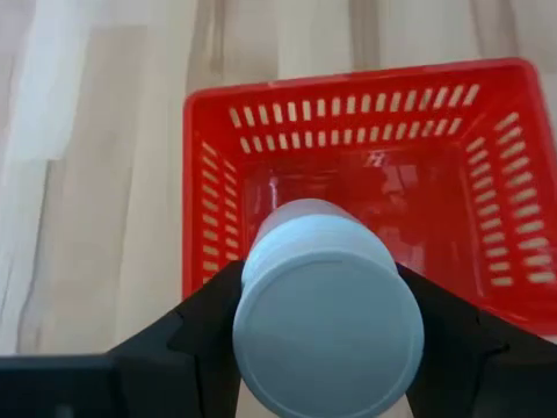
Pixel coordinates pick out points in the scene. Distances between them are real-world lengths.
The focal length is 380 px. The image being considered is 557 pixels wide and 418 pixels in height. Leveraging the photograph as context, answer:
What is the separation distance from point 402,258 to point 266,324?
0.467 ft

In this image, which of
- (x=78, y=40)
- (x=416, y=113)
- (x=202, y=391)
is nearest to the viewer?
(x=202, y=391)

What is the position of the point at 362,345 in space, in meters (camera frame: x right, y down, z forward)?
(0.017, 0.027, 0.074)

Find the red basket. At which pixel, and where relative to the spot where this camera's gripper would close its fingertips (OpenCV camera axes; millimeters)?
(510, 209), offset (98, -20, 66)

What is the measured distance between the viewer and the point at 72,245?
222 mm

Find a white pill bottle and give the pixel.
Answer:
[326, 314]

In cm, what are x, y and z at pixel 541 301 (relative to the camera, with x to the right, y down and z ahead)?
(11.3, 4.0, 15.9)

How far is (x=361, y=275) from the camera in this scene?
0.236ft

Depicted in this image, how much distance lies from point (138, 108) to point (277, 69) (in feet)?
0.30

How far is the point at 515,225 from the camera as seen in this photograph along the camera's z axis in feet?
0.57

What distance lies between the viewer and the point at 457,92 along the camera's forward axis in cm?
17.2

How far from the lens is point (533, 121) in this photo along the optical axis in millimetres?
158

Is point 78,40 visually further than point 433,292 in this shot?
Yes

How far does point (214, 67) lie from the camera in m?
0.24

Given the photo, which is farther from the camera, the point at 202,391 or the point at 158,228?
the point at 158,228

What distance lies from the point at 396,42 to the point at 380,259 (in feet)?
0.67

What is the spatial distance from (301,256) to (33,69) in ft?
0.90

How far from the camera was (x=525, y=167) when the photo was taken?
165 mm

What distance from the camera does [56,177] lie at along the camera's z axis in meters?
0.23
